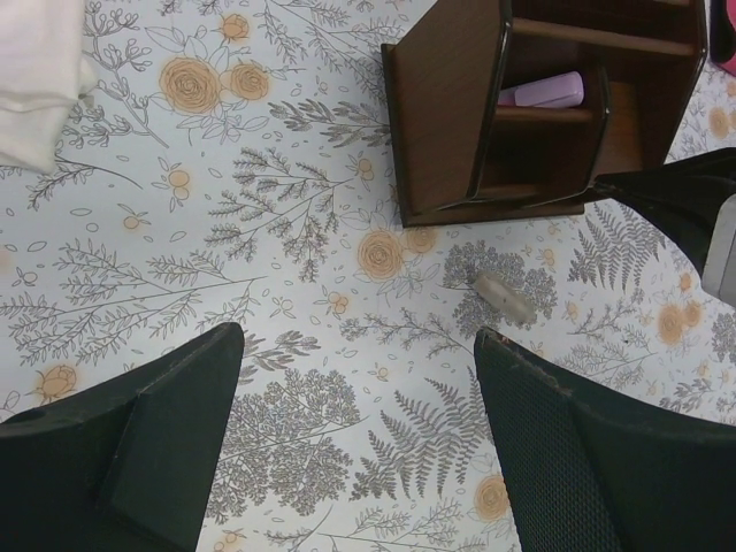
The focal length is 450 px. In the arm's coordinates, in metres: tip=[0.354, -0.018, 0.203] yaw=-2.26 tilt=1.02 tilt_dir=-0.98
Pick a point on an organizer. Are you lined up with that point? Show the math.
Organizer: pixel (476, 160)
Where the gripper would land if it went straight down: (250, 324)
Error right in the image ≈ 0.116 m
Error up in the image ≈ 0.101 m
Image right, in the arm's axes = (cos(yaw), sin(yaw)) = (cos(-2.26), sin(-2.26)) = (-0.636, -0.772)
Image up, in the arm's axes = (-sin(yaw), cos(yaw)) = (0.772, -0.636)
Move = error right × image right + error up × image up = 0.116 × (-0.636, -0.772) + 0.101 × (0.772, -0.636) = (0.004, -0.154) m
Goal = tip + move = (0.354, -0.018) + (0.004, -0.154) = (0.358, -0.172) m
Length of the move = √(0.004² + (-0.154)²) = 0.154 m
Lined up (within 0.02 m)? 0.154 ≥ 0.02, so no
